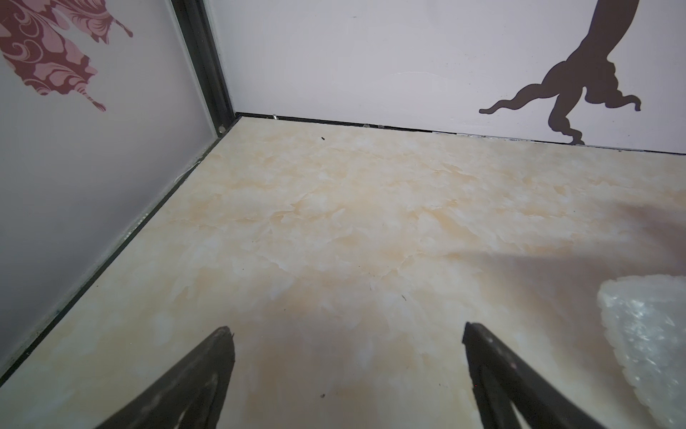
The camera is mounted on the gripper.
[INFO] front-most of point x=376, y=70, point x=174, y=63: point x=174, y=63
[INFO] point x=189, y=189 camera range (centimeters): 28
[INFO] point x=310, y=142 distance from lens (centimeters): 37
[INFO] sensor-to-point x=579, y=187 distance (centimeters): 32
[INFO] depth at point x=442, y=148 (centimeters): 38
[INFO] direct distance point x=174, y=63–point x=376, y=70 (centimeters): 30
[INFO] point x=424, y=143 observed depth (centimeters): 38
